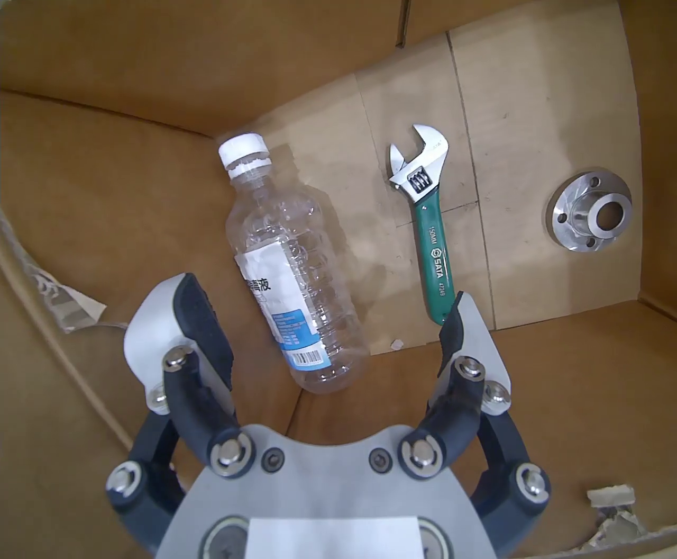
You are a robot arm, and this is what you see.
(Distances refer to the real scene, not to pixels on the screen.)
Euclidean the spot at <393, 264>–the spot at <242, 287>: 12.0 centimeters
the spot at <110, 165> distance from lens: 10.8 centimeters
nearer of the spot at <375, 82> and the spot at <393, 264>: The spot at <375, 82>
